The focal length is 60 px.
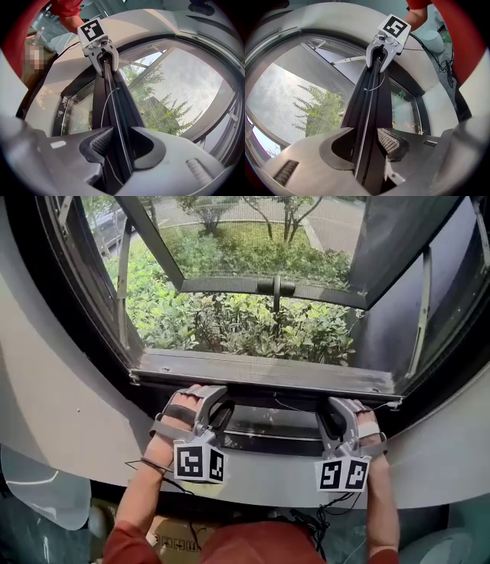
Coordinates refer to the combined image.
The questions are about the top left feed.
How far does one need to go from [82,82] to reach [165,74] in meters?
0.751

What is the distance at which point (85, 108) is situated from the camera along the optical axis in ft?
1.853

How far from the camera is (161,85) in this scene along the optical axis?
0.414m

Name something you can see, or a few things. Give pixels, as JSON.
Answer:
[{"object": "thin cord", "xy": [104, 107]}]

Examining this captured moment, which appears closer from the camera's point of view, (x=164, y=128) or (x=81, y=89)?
(x=164, y=128)

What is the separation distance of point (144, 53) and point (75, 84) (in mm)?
701

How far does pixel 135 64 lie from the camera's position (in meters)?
0.473

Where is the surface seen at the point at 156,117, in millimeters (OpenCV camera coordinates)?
(255, 143, 390)

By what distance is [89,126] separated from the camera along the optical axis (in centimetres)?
42.5

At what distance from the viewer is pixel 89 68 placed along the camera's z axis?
1.319 ft

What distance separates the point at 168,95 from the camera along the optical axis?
0.365 m

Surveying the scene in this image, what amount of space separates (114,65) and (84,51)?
120 millimetres

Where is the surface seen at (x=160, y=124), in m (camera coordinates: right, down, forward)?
(0.279, 0.188, 0.351)

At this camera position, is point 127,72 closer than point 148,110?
No

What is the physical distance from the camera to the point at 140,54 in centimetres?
42.2

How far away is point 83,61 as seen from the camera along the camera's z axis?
1.133ft

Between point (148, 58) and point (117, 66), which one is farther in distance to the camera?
point (148, 58)

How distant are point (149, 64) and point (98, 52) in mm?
521
